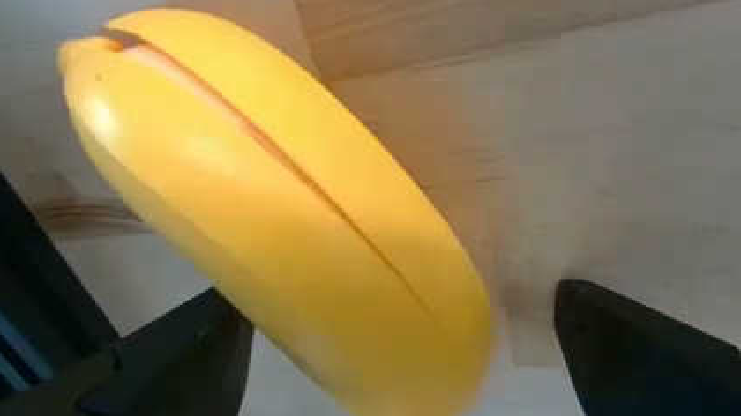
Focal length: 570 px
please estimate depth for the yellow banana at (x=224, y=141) Around 0.071 meters.
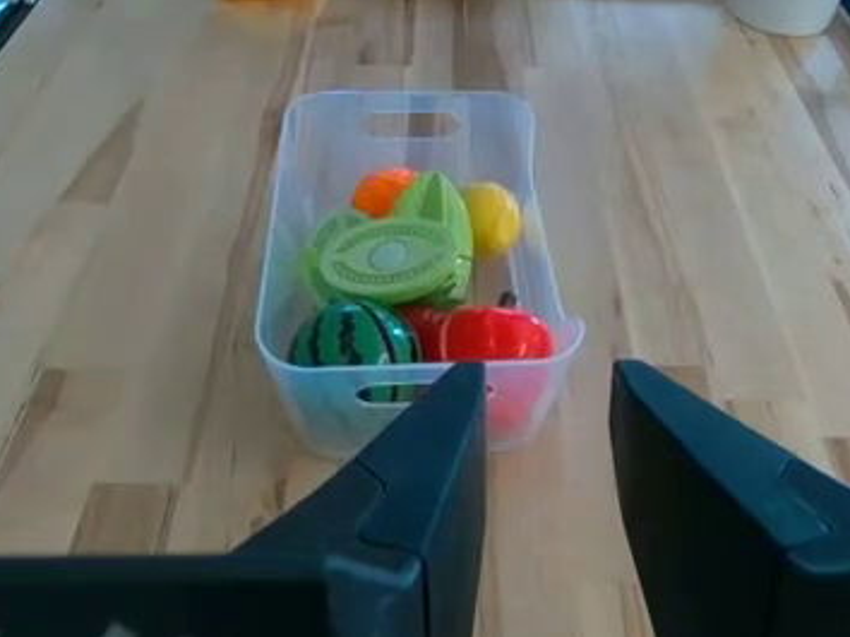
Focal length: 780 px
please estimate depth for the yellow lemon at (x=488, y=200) Around 0.405 meters.
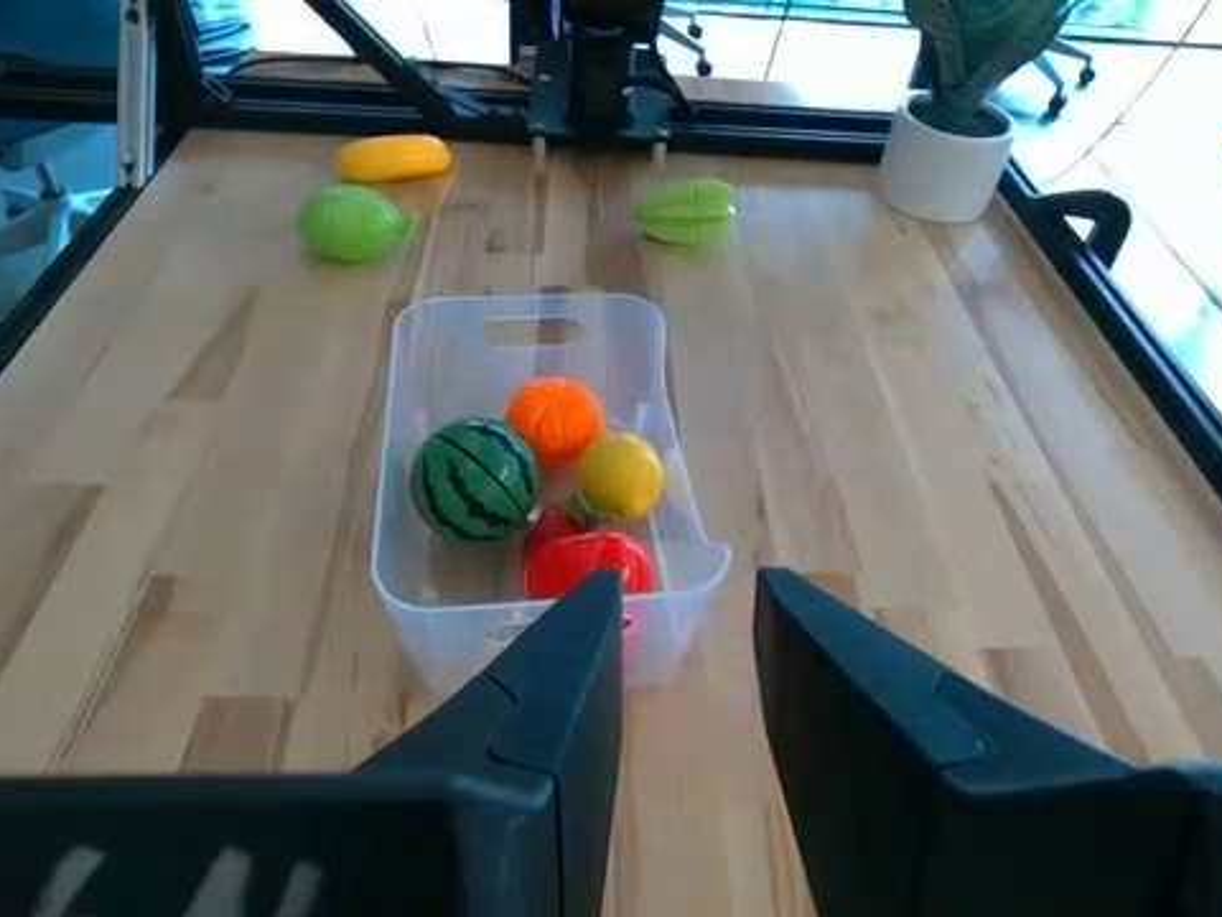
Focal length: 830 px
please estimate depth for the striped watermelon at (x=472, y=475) Around 0.386 meters.
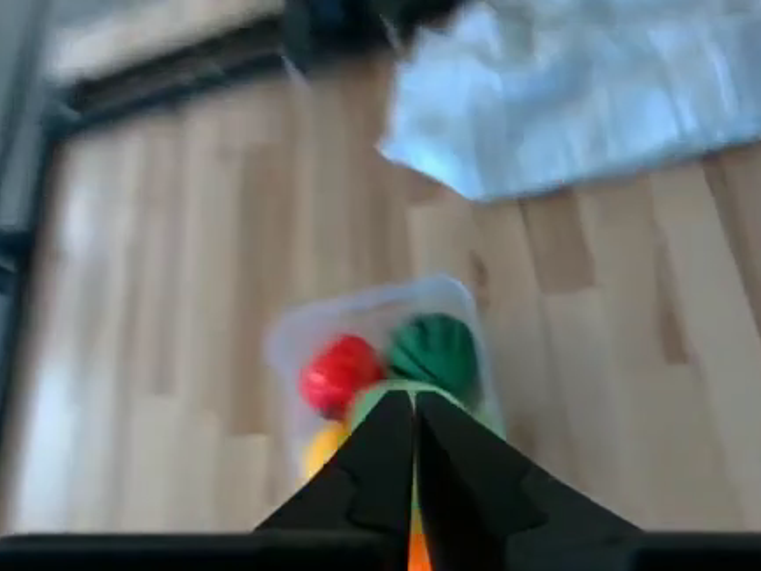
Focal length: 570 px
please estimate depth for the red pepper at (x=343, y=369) Around 0.392 meters.
